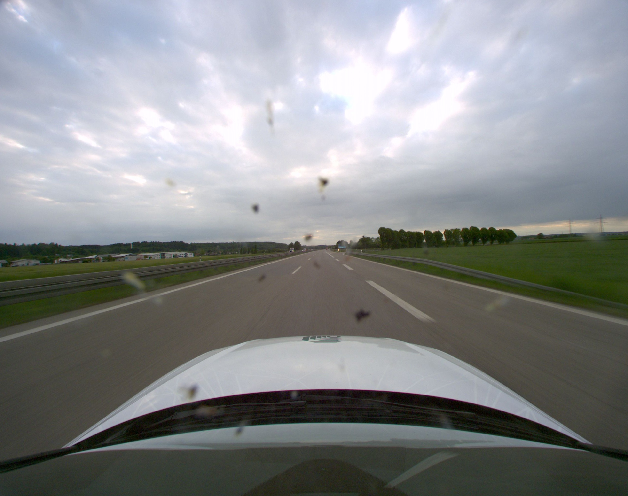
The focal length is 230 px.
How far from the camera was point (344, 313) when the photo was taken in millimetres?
5470

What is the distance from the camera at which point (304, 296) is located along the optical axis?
24.7 ft

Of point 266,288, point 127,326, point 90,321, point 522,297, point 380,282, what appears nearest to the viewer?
point 127,326

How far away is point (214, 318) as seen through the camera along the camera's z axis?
5299mm

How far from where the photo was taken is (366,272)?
1472 cm

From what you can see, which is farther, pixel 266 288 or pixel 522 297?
pixel 266 288

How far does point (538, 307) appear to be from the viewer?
569 cm

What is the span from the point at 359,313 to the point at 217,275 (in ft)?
39.2

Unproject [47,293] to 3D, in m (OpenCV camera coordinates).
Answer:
(-7.09, 1.22, 6.15)

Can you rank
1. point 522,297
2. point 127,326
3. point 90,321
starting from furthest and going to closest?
point 522,297 → point 90,321 → point 127,326

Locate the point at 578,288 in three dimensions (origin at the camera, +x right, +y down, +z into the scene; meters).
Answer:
(6.98, 1.11, 6.30)

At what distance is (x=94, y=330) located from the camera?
4.66 meters

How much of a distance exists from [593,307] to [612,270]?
15.1 m

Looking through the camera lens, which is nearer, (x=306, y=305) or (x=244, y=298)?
(x=306, y=305)

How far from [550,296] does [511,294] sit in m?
0.92

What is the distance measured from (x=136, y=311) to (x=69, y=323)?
3.87 ft

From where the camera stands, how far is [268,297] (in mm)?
7378

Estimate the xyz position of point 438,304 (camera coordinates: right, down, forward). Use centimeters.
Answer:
(316, 149, 617)

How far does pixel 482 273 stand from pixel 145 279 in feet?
45.5

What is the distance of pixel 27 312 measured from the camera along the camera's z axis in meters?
5.60

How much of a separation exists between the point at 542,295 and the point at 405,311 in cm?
451

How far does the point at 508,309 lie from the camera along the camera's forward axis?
5561 millimetres

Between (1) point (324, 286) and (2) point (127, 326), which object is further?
(1) point (324, 286)
